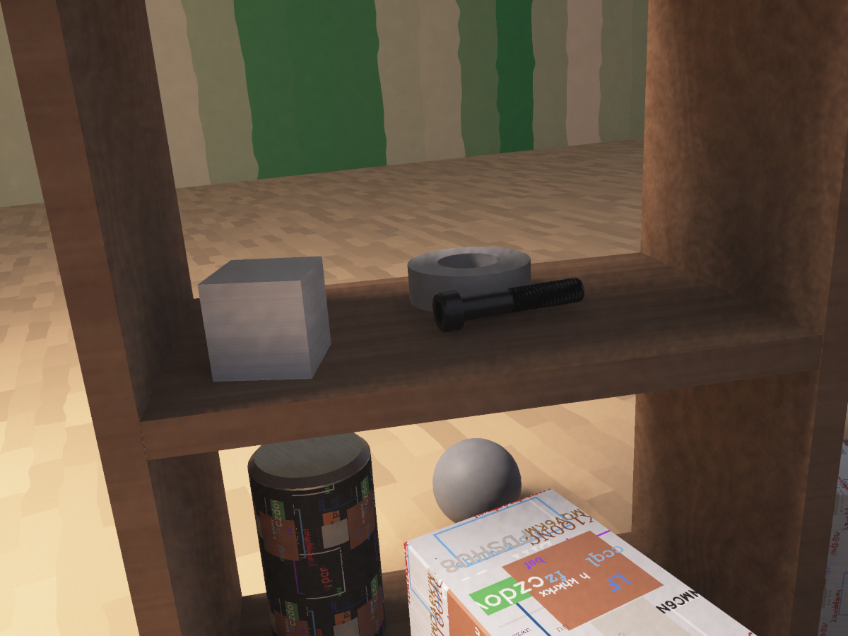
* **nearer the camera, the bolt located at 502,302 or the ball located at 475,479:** The bolt
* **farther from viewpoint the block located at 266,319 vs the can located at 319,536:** The can
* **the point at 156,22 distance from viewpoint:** 2559 mm
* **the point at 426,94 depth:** 3038 mm
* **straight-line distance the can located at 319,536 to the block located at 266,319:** 147 mm
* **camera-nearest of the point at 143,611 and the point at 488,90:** The point at 143,611
